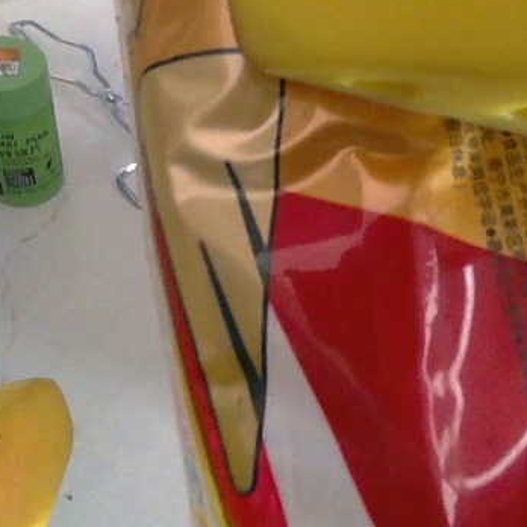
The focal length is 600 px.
[request] To center the red-labelled bottle @ [474, 326] on the gripper's axis, what sideways and vertical motion is required?
A. 9 millimetres right; 39 millimetres down B. 9 millimetres right; 39 millimetres up
[reply] B.
